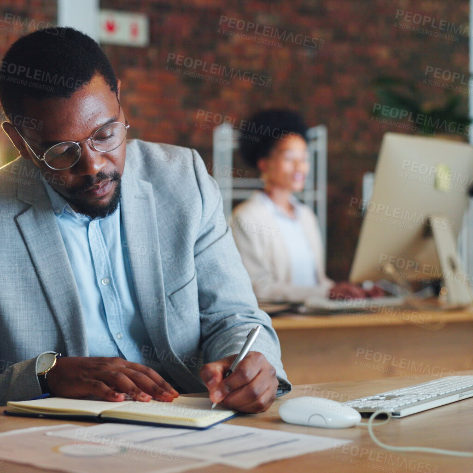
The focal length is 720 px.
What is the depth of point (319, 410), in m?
0.96
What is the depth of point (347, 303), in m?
2.56
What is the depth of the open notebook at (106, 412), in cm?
101.3
